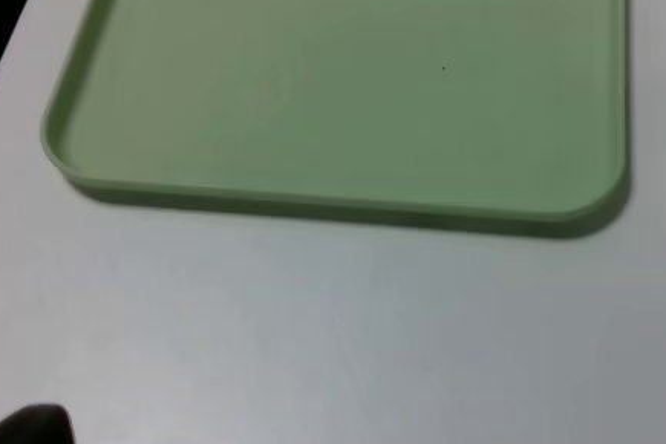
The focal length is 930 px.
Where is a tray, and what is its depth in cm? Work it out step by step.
Position in the image: (340, 28)
Edge pixels: (74, 48), (625, 48)
Span in the image = 625 - 74 = 551 px
True span ≈ 26.3 cm
Depth = focal length × true span / span in the image = 930 × 26.3 / 551 = 44.4 cm
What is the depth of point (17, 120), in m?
0.43
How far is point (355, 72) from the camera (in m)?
0.45
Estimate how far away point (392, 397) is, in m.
0.37
